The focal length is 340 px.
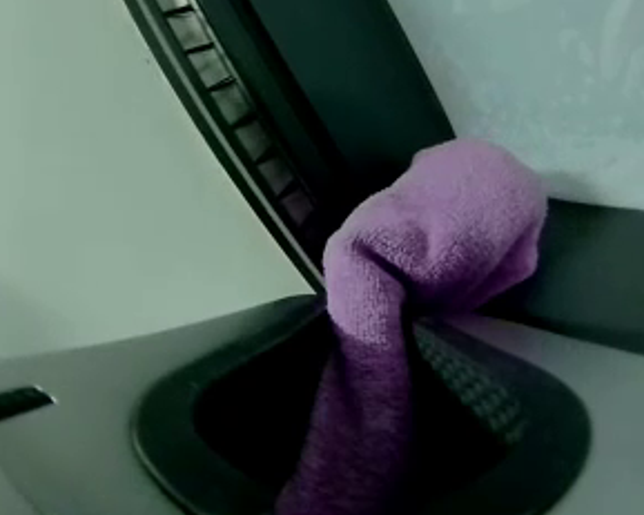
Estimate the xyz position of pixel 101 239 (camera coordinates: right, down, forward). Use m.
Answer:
(-0.140, -0.003, 0.207)

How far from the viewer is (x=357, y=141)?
13.8 centimetres

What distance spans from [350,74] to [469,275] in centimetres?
9.2

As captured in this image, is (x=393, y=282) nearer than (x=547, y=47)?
No

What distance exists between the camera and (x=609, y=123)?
67 mm

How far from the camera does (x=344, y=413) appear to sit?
4.47 inches

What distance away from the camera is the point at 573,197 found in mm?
100

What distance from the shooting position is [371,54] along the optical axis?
0.122m

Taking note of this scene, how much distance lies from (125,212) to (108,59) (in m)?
0.093

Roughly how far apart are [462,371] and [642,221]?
0.074 m

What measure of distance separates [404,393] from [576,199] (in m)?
0.089

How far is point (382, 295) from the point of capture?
104 mm

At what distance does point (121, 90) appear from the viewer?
17.2 centimetres

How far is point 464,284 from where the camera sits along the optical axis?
0.105 meters

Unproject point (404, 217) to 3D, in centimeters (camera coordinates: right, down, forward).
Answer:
(2.5, -1.2, 10.2)

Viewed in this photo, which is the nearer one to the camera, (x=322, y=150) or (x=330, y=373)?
(x=330, y=373)

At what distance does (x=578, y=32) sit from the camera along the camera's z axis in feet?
0.178

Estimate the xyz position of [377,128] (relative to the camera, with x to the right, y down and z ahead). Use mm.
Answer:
(24, -55, 137)

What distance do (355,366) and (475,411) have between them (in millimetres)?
40

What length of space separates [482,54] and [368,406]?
0.120m

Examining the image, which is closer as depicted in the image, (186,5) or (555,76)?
(555,76)

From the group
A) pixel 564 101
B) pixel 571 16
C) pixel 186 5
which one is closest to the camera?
pixel 571 16

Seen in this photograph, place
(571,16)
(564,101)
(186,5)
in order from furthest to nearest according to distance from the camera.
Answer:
1. (186,5)
2. (564,101)
3. (571,16)
